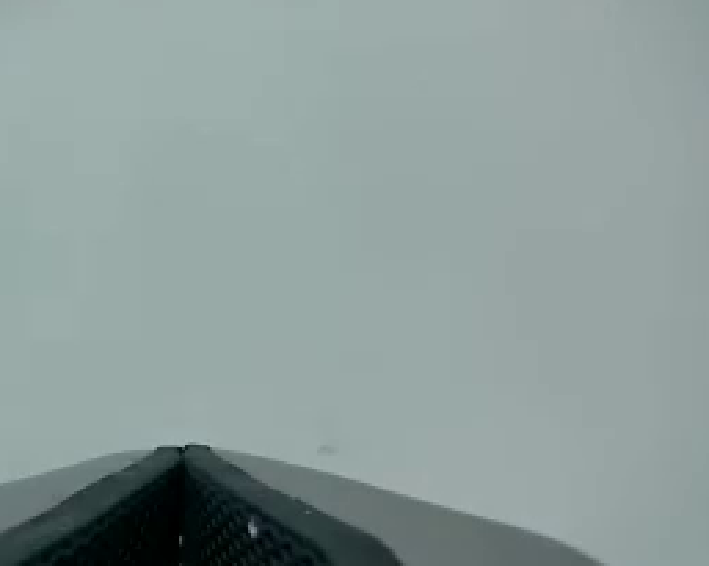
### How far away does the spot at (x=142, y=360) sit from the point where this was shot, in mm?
About 489 millimeters.

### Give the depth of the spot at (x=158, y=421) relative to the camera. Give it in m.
About 0.478 meters.

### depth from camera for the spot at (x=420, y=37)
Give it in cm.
About 61.2 centimeters.

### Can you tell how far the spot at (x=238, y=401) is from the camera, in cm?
About 49.2 centimeters.

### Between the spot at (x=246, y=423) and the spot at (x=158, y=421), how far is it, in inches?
About 4.5 inches.

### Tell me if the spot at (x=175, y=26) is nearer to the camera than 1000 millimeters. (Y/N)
Y.

